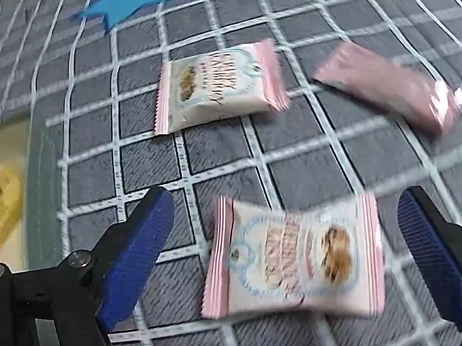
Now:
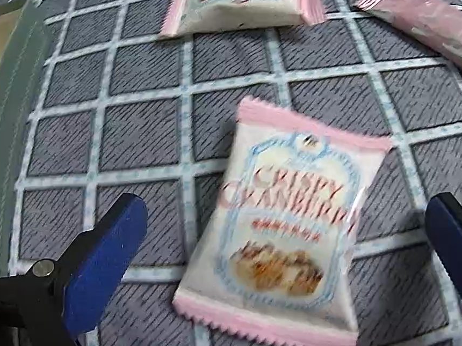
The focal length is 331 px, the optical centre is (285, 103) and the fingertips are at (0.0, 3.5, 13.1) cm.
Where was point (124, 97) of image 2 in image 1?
[138, 194]
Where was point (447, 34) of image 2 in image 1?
[393, 94]
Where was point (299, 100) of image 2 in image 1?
[277, 177]
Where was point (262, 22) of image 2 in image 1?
[237, 112]
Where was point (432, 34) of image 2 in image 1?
[380, 97]
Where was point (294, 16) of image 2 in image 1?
[263, 105]
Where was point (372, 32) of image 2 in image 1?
[330, 103]
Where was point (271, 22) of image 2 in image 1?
[245, 111]
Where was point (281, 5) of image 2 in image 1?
[251, 98]
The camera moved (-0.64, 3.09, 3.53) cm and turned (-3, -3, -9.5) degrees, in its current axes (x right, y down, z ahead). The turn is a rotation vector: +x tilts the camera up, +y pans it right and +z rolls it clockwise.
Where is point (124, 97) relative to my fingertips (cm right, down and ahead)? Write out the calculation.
Same point in image 1: (138, 194)
Lens distortion: too large to triangulate
Estimated depth ≈ 13.9 cm
Right of the camera ≈ -7.4 cm
Down from the camera ≈ -0.2 cm
Offset = (right, down, depth) − fingertips = (-7.4, -0.2, 13.9) − (0.0, 3.5, 13.1) = (-7.4, -3.7, 0.8) cm
Is that point where the fingertips would close? no
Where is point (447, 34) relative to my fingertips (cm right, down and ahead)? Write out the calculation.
Same point in image 1: (393, 94)
Lens distortion: too large to triangulate
Estimated depth ≈ 14.7 cm
Right of the camera ≈ 8.0 cm
Down from the camera ≈ -3.4 cm
Offset = (right, down, depth) − fingertips = (8.0, -3.4, 14.7) − (0.0, 3.5, 13.1) = (8.0, -6.9, 1.6) cm
Is that point where the fingertips would close? no
